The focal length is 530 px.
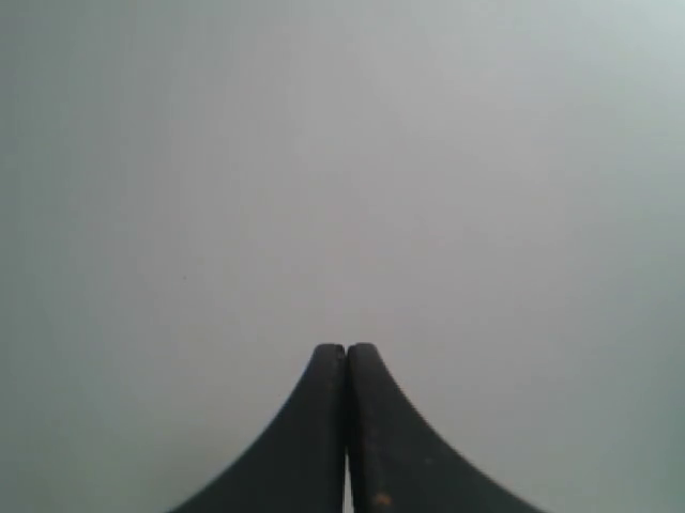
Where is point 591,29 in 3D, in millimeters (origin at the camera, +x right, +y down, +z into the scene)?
(222, -182, 472)

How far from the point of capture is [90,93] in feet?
1.57

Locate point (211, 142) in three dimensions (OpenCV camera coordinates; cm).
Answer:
(-11.6, -8.3, 47.5)

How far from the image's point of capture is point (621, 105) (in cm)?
46.7

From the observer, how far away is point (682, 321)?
45.2 centimetres

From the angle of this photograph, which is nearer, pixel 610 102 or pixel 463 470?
pixel 463 470

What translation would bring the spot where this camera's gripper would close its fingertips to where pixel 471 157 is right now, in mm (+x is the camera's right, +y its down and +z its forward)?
(114, -102, 347)

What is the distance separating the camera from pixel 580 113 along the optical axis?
467 millimetres

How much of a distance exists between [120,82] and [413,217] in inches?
11.42

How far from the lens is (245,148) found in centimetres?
47.3

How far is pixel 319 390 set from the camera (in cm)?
9.3

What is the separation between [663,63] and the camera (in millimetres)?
468

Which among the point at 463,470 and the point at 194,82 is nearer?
the point at 463,470

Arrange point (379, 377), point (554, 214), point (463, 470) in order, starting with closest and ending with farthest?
point (463, 470), point (379, 377), point (554, 214)

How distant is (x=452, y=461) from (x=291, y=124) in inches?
16.77

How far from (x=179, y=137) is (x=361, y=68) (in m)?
0.17

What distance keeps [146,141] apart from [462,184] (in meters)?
0.28

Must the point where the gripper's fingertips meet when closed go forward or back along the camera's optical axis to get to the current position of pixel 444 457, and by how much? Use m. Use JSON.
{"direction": "back", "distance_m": 0.047}

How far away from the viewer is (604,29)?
1.547 ft

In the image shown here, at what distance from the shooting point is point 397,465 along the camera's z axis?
0.07 metres

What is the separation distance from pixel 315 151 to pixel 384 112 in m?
0.07

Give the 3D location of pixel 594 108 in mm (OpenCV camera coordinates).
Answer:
(223, -111, 467)

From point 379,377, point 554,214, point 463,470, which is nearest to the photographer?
point 463,470

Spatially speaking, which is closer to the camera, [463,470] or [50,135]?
[463,470]

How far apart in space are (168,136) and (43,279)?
0.17 metres

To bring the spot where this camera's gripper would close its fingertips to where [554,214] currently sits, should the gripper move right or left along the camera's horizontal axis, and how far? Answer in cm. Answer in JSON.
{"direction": "right", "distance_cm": 18.5}

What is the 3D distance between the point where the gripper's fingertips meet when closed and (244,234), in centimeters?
36.0
